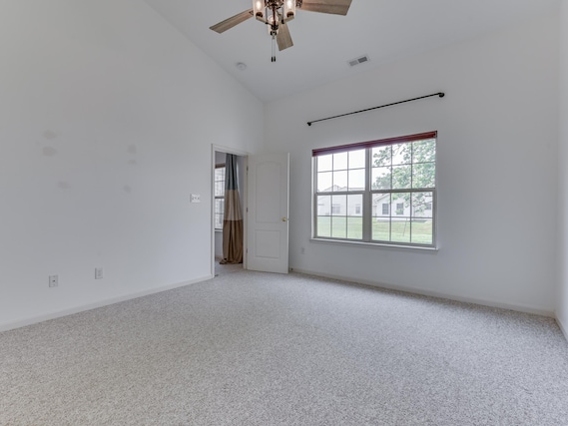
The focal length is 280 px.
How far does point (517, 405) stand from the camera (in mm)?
1689

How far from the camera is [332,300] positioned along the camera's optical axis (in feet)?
11.4

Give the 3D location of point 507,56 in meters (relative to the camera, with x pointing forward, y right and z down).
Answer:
(3.24, 2.45, -1.72)

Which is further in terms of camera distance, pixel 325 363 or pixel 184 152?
pixel 184 152

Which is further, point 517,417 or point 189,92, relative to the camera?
point 189,92

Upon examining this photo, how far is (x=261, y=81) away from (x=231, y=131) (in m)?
0.97

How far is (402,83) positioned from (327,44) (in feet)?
3.72

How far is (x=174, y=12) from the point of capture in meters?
3.64

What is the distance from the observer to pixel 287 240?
489cm

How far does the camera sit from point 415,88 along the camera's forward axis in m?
3.81

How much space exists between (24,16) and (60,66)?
1.51 ft

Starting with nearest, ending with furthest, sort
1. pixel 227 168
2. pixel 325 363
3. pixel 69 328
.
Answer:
pixel 325 363
pixel 69 328
pixel 227 168

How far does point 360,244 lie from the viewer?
168 inches

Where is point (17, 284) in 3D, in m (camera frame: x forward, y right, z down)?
(2.57, -2.54, 0.68)

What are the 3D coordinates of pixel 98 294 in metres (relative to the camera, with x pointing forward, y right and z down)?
(3.15, -2.14, 0.94)

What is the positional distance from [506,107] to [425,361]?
2.89 meters

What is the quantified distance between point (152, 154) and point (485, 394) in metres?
3.99

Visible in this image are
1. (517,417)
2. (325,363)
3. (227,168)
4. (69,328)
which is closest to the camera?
(517,417)

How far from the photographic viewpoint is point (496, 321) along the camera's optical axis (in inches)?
115

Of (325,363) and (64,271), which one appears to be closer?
(325,363)

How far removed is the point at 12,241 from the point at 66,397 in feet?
5.78

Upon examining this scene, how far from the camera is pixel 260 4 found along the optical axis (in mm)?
2276

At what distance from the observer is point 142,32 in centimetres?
353
